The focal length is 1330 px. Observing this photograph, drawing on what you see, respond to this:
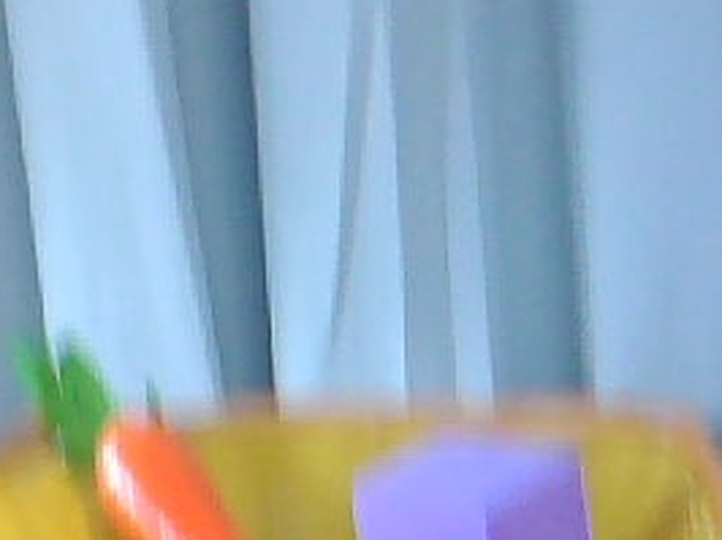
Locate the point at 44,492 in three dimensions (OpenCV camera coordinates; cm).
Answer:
(-12.7, 8.9, 52.7)

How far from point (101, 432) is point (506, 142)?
0.312m

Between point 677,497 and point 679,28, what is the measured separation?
0.311 metres

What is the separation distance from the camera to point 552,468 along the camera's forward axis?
1.520 ft

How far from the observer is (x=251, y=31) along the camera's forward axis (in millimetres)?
753

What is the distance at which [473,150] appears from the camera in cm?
75.4

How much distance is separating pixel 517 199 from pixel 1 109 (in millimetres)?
308

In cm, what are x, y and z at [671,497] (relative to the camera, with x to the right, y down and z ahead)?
(12.0, 8.8, 51.9)

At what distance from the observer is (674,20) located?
73.2 cm

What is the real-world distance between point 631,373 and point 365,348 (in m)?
0.152

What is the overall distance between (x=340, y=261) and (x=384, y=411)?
0.661ft

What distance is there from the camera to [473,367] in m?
0.778

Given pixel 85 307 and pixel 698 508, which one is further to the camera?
pixel 85 307

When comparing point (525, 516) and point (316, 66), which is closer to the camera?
point (525, 516)

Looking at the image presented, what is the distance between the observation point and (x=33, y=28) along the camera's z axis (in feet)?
2.443

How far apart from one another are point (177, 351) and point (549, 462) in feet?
1.125

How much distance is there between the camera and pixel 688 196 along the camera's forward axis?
2.463 ft

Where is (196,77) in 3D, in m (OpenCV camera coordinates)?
(-0.092, -0.107, 0.749)

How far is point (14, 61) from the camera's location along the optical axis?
75.5 cm

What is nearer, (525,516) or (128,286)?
(525,516)

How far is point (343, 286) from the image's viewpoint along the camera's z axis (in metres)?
0.759
